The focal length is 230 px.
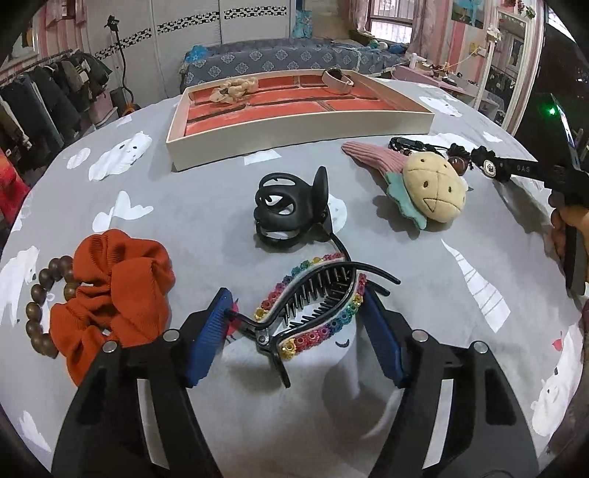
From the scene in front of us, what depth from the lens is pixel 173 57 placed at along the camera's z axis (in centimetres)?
209.8

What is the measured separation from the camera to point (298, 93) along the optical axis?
33.4cm

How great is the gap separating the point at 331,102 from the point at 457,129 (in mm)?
226

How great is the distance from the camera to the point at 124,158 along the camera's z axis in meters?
0.225

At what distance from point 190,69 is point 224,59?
0.229 meters

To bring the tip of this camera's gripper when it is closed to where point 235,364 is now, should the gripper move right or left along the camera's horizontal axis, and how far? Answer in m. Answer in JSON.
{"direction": "left", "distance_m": 0.030}

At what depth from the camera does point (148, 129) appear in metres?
0.274

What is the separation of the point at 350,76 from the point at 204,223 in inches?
17.03

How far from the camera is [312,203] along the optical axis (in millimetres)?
132

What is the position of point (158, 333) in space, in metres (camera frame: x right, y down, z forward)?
(-0.074, 0.054, 0.099)

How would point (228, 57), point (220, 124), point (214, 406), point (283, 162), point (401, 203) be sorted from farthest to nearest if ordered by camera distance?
point (228, 57) > point (220, 124) > point (283, 162) > point (401, 203) > point (214, 406)

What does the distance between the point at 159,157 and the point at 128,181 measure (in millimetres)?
47

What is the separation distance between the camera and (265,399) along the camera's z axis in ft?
0.290

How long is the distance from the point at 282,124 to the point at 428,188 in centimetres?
14.2

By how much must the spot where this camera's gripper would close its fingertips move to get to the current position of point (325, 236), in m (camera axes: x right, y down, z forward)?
(0.021, -0.033, 0.020)

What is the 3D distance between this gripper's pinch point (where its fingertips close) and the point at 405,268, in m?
0.073

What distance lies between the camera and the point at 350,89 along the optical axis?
1.114 feet

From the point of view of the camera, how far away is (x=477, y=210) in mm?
169

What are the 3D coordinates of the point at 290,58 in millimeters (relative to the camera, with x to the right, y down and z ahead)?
(-28, -1206, 1218)

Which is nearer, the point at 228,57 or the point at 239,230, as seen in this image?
the point at 239,230

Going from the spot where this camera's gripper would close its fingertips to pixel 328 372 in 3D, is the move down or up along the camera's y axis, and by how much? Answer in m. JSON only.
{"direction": "down", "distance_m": 0.034}

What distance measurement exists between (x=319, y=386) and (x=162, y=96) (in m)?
3.701

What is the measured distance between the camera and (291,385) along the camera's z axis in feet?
0.306

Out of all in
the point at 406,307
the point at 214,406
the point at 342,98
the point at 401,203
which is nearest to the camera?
the point at 214,406

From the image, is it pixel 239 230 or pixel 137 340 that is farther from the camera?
pixel 239 230

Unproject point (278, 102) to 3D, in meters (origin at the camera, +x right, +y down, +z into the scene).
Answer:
(-0.024, -0.203, 0.307)

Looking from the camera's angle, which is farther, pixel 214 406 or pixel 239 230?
pixel 239 230
